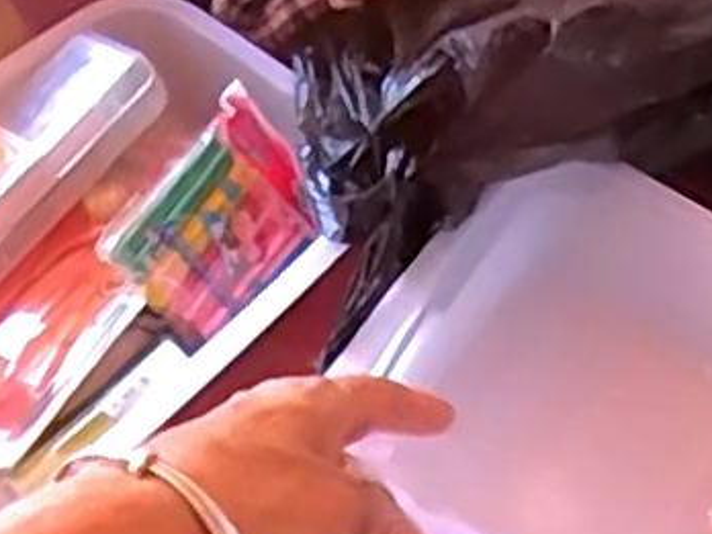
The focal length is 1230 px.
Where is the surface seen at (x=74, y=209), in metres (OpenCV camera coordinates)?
(-0.147, -0.030, 0.642)

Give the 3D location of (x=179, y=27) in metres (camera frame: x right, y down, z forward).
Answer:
(-0.097, -0.131, 0.669)

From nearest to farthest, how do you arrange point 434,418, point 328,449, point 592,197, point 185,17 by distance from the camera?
point 328,449
point 434,418
point 592,197
point 185,17

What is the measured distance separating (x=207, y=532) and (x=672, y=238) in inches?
14.65

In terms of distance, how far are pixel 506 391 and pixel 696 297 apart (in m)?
0.10

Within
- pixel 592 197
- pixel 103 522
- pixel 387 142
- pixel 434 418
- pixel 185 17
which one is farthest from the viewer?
pixel 185 17

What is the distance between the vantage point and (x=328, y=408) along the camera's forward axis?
0.35 metres

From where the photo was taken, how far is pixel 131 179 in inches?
26.10

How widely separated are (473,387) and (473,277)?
0.06m

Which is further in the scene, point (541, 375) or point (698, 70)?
point (541, 375)

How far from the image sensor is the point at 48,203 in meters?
0.63

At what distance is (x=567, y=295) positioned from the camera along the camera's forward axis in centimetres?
61.8

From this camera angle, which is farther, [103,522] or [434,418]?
[434,418]

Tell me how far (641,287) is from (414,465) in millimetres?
146

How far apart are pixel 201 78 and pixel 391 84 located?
0.489 ft

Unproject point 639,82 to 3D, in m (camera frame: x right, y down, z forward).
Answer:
(0.129, -0.084, 0.558)

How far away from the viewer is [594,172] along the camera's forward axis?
602mm

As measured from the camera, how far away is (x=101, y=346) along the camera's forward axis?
600 millimetres

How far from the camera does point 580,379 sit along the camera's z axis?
2.039ft

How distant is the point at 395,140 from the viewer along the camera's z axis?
0.55m

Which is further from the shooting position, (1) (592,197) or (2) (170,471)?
(1) (592,197)

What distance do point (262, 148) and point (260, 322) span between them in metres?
0.11

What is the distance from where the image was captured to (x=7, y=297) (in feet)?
2.07
